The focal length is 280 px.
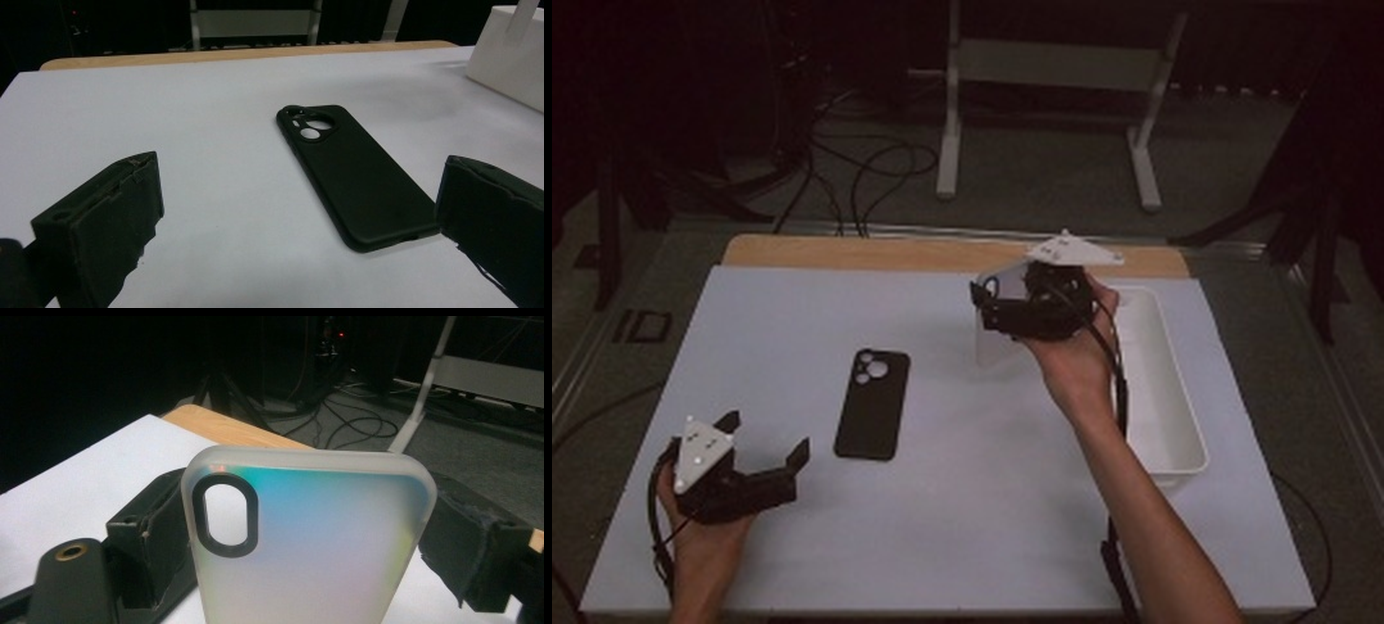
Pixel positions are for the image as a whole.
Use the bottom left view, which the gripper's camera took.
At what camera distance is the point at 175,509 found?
0.258 ft

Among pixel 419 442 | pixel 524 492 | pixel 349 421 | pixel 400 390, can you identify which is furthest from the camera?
pixel 400 390

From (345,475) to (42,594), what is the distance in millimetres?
66

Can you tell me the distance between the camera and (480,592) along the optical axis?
69 mm

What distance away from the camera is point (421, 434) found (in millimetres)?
1530

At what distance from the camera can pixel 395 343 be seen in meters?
1.40

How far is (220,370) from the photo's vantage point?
1473 mm

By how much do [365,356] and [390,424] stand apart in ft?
1.54

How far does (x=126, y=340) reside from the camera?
114.1 cm

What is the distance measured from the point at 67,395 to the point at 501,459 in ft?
6.33

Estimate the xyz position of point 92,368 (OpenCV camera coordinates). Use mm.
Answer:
(-681, -391, 1057)

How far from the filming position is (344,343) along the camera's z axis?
181.0cm

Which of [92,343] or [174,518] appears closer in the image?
[174,518]

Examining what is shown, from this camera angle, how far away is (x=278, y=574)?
0.277 ft

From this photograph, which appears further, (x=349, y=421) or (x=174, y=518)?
(x=349, y=421)

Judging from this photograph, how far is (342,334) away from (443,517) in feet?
6.59

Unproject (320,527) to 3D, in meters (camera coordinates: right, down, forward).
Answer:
(0.013, 0.016, 0.076)
